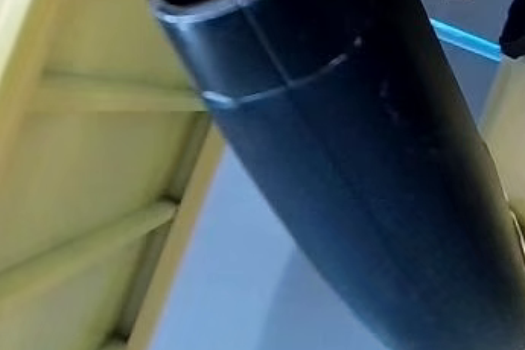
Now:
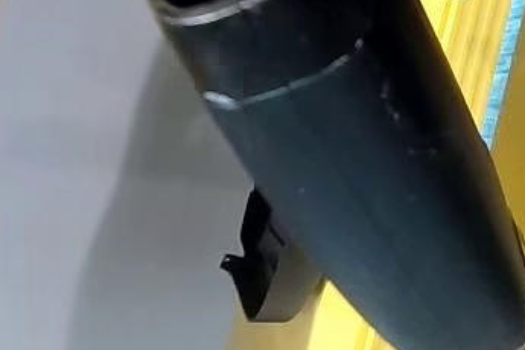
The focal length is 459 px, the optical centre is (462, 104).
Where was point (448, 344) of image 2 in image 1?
on the gripper
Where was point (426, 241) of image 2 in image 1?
on the gripper
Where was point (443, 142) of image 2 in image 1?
on the gripper
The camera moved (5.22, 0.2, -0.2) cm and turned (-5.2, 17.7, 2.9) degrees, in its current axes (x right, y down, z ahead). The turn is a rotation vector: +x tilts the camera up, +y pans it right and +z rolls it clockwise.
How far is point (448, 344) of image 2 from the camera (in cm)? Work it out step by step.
Same point in image 1: it moves with the camera, so can't triangulate
Depth ≈ 8.6 cm
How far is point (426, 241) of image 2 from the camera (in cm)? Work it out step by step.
Same point in image 1: it moves with the camera, so can't triangulate
Depth ≈ 7.1 cm
